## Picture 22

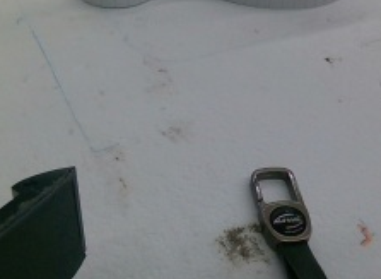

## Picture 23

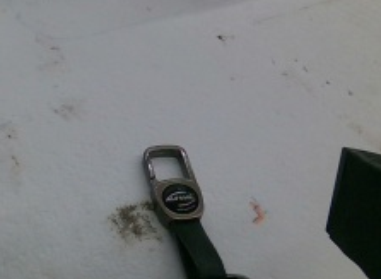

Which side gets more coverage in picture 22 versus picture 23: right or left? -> Left
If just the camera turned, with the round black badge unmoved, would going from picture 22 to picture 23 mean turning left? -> No
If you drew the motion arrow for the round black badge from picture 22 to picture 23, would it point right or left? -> Left
